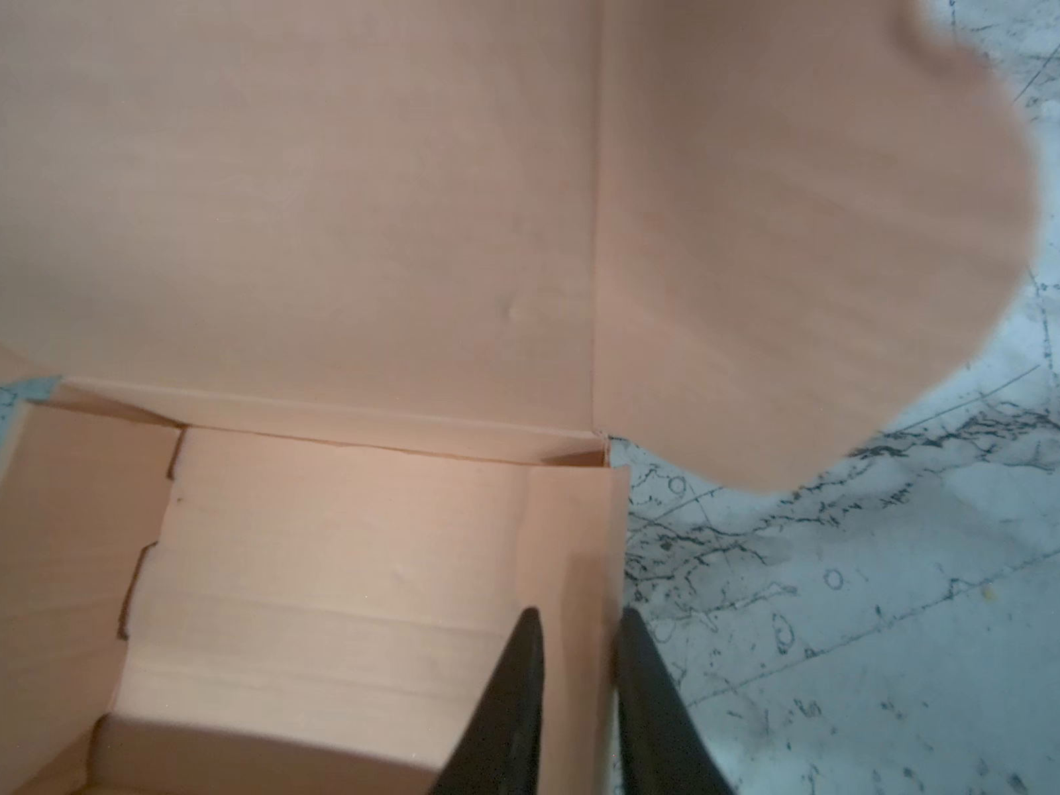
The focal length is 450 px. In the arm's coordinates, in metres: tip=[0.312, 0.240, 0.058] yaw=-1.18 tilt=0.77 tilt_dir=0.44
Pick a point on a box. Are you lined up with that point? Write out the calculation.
Box: at (298, 219)
Where the gripper would land if it went straight down: (593, 607)
Error right in the image ~ -0.034 m
Error up in the image ~ 0.054 m
Image right, in the arm's axes = (cos(yaw), sin(yaw)) = (cos(-1.18), sin(-1.18)) = (0.381, -0.925)
Image up, in the arm's axes = (-sin(yaw), cos(yaw)) = (0.925, 0.381)
Move = error right * image right + error up * image up = -0.034 * (0.381, -0.925) + 0.054 * (0.925, 0.381) = (0.037, 0.052) m
New position = tip + move = (0.312, 0.240) + (0.037, 0.052) = (0.349, 0.292) m
Length of the move = sqrt(0.037**2 + 0.052**2) = 0.064 m
Lined up (within 0.02 m)? 0.064 >= 0.02, so no
